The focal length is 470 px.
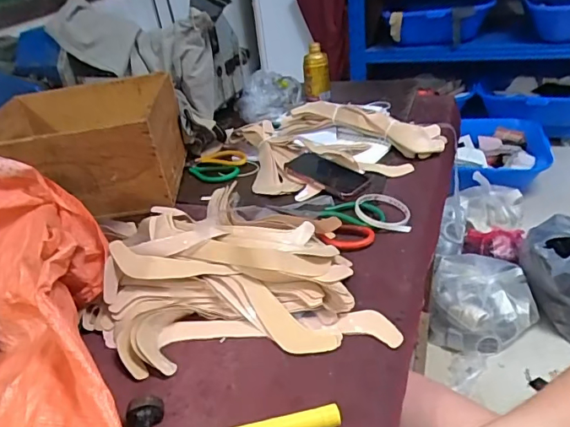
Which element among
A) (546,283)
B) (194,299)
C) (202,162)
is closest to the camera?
(194,299)

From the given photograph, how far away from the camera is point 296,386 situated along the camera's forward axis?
50.4 centimetres

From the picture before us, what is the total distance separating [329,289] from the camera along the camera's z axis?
1.926 feet

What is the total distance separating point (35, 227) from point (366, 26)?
2.162 meters

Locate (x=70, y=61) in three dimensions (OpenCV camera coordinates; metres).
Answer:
(-0.493, -0.350, 1.073)

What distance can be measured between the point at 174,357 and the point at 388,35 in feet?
6.978

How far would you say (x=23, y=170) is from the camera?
2.046 feet

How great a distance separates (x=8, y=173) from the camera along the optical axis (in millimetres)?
621

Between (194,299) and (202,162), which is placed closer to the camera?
(194,299)

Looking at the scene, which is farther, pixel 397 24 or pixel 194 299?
pixel 397 24

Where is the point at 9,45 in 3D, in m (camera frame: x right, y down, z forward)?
(-0.687, -0.418, 1.160)

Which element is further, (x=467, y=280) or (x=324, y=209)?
(x=467, y=280)

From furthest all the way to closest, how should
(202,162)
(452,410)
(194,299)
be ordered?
1. (202,162)
2. (194,299)
3. (452,410)

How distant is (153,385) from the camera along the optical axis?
51.9cm

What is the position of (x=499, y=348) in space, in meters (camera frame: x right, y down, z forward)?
(0.587, 0.369, 1.325)

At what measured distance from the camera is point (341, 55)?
8.685ft

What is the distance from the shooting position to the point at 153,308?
0.596 metres

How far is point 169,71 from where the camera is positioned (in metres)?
0.982

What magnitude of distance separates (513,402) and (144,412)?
3.616ft

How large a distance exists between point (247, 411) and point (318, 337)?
11.6 centimetres

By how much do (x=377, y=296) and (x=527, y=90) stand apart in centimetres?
217.5

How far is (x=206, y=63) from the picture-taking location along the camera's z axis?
986mm

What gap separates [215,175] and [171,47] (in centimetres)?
29.7
